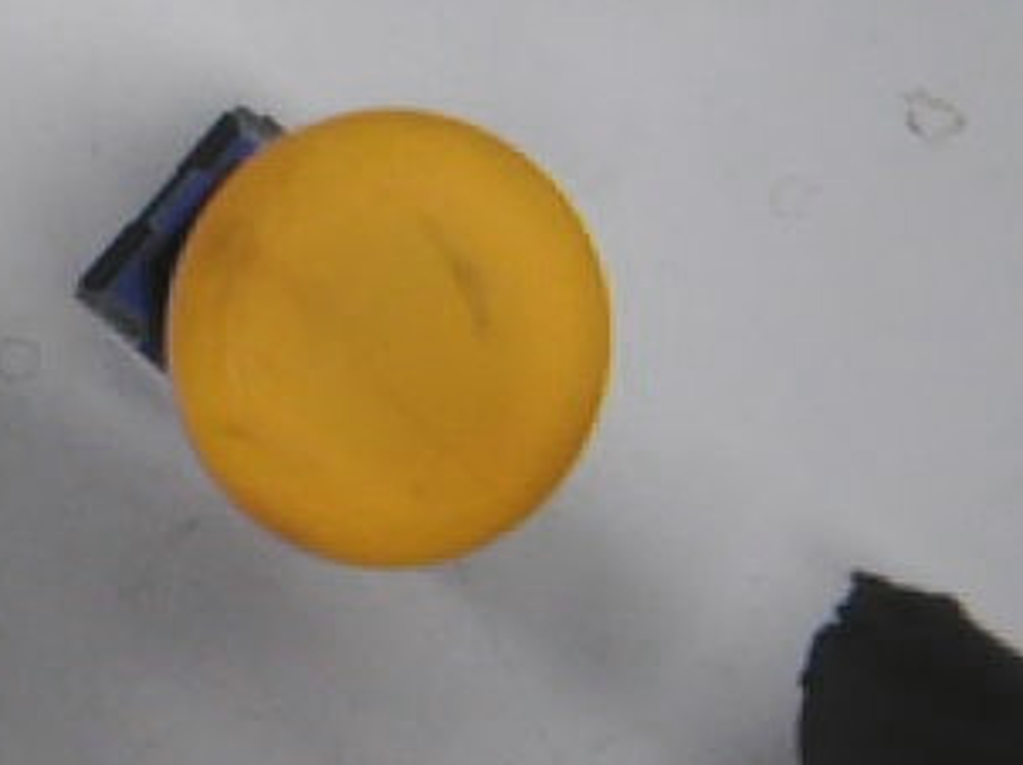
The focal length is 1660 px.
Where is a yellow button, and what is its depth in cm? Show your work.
Pixel: (391, 330)
Edge pixels: (389, 113), (389, 563)
Size in pixels = 563 − 113 = 450 px
True size ≈ 3.8 cm
Distance = focal length × true size ÷ size in pixels = 1660 × 3.8 ÷ 450 = 14.0 cm
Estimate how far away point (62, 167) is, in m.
0.204
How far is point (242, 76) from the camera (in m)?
0.208
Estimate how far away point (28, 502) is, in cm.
20.5
